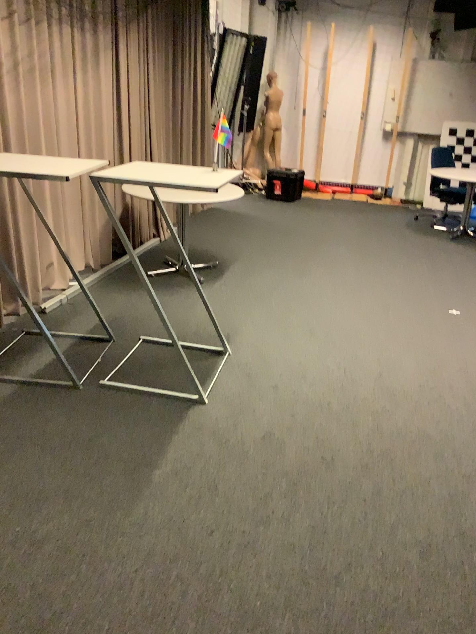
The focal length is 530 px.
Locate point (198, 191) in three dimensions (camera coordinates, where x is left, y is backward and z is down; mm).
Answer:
(292, -3971, -900)

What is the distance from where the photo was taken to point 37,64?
333 cm

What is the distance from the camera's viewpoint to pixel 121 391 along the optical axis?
276 cm

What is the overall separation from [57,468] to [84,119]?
2753 millimetres

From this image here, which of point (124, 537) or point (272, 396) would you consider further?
point (272, 396)

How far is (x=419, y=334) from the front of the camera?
12.1ft

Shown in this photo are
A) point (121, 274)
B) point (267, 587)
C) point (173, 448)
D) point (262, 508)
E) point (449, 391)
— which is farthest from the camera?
point (121, 274)

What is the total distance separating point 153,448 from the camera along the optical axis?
2346 millimetres

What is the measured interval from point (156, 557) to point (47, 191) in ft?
9.11

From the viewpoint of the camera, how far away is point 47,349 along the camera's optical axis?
119 inches

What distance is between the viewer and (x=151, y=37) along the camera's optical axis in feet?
15.4

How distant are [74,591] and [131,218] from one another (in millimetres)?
3516

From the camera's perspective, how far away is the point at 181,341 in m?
3.24

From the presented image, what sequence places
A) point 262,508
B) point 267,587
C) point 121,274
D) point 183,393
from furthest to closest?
point 121,274 > point 183,393 > point 262,508 > point 267,587

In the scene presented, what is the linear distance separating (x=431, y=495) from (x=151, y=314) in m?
2.20

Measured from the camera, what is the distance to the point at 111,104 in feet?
14.0

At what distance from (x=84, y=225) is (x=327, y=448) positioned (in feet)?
8.86

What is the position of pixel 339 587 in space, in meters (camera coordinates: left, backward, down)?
(-0.34, -1.73, 0.91)

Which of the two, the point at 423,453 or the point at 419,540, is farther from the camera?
the point at 423,453

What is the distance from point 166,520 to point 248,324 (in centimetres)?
184

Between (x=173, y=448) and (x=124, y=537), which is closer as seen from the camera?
(x=124, y=537)

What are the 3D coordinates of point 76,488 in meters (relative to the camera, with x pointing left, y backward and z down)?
(0.63, -2.09, 0.70)

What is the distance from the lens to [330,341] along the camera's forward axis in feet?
11.3
